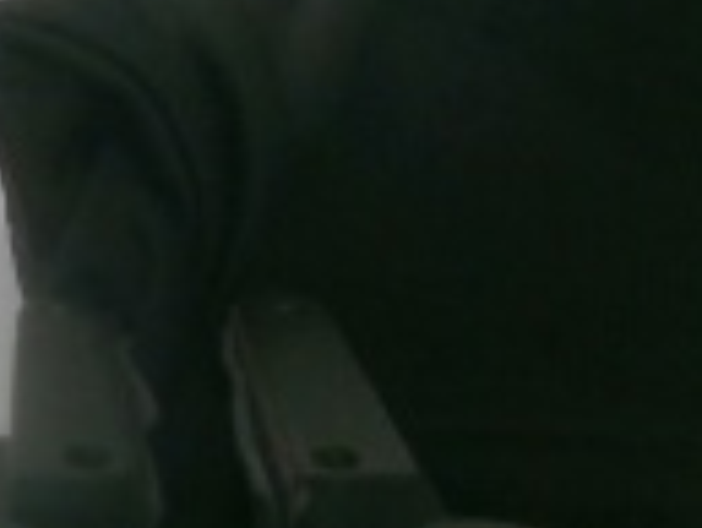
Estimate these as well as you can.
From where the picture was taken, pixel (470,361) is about 17.3 cm away.
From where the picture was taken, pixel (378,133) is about 16.7 cm away.
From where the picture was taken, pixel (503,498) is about 17.3 cm away.
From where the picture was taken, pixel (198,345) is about 12.2 cm away.
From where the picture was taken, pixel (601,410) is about 18.0 cm away.
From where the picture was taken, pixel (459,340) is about 17.2 cm away.
